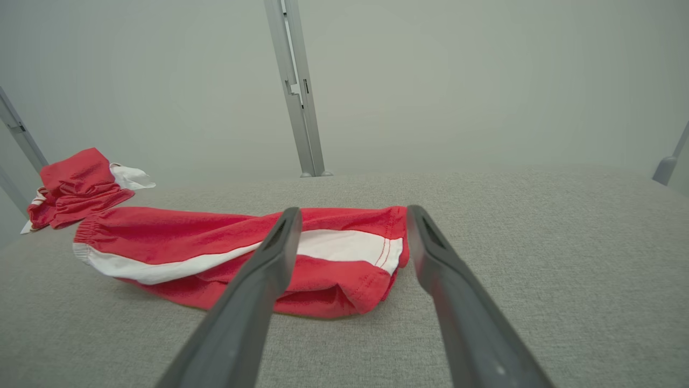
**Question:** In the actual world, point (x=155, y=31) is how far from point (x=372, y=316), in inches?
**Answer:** About 33.9 inches.

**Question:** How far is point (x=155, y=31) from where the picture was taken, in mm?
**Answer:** About 668 millimeters.

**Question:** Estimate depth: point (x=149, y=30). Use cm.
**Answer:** About 66.8 centimeters.

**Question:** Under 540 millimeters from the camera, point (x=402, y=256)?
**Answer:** Yep.

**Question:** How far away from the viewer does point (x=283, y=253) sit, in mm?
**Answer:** About 85 millimeters.

